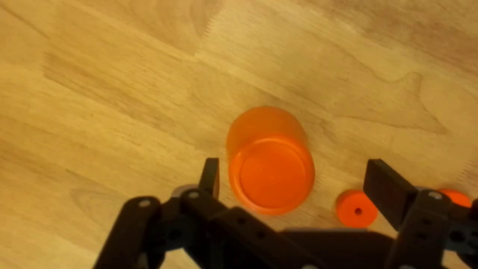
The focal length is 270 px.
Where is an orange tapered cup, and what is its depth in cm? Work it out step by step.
Pixel: (271, 173)
Opposite edges: (227, 164), (311, 156)
Span in the image = √((311 − 227)² + (164 − 156)²) = 84 px
True span ≈ 5.4 cm
Depth = focal length × true span ÷ span in the image = 270 × 5.4 ÷ 84 = 17.4 cm
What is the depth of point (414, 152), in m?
0.254
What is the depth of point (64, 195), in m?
0.282
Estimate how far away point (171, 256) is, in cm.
28.8
